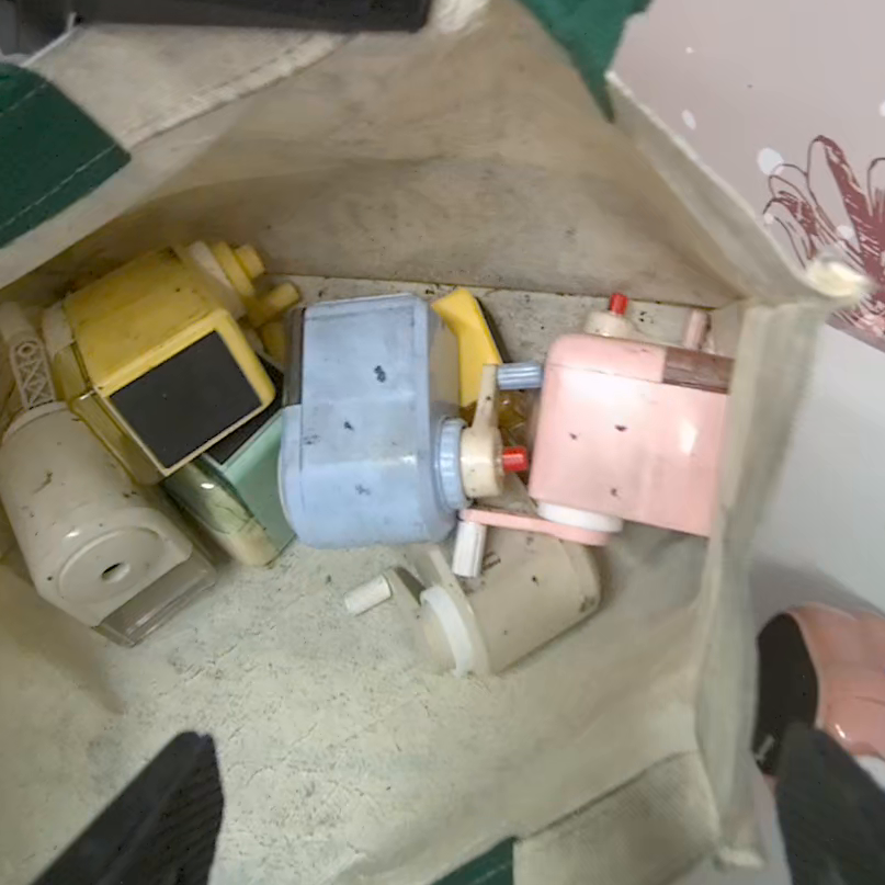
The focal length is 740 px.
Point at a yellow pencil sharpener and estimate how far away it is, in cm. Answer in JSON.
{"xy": [161, 338], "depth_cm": 26.1}
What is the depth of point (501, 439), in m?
0.297
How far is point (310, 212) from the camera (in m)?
0.328
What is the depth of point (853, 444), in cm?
42.6
